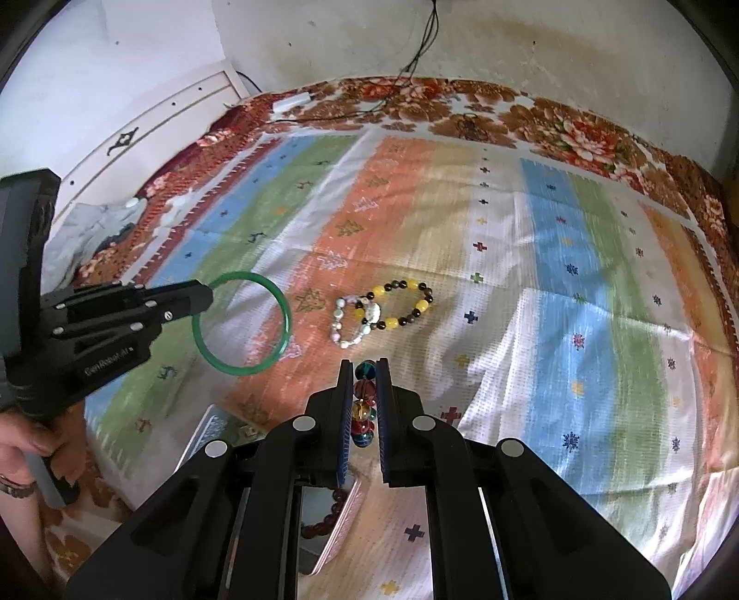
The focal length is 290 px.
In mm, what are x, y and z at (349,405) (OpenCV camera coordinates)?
(-7, 38, 99)

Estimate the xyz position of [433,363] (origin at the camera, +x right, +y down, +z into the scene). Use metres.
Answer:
(0.066, 0.061, 0.278)

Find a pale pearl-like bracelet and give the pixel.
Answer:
[354, 323]

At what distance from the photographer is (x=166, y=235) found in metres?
0.485

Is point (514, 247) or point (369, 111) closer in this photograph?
point (514, 247)

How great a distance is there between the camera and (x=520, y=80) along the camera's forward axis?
0.589m

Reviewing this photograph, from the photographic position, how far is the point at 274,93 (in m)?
0.858

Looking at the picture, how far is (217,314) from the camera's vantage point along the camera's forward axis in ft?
1.113

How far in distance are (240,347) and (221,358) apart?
1.13 inches

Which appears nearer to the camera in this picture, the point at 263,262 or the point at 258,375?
the point at 258,375

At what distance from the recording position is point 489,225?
386mm

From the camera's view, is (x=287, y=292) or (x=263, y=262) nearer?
(x=287, y=292)

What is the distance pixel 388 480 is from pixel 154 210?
0.797 meters

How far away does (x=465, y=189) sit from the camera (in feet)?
1.457

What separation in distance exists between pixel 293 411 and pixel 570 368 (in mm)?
299

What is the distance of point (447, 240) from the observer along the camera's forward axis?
14.73 inches

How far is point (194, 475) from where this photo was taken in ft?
0.174

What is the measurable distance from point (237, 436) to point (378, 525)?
5.86 inches
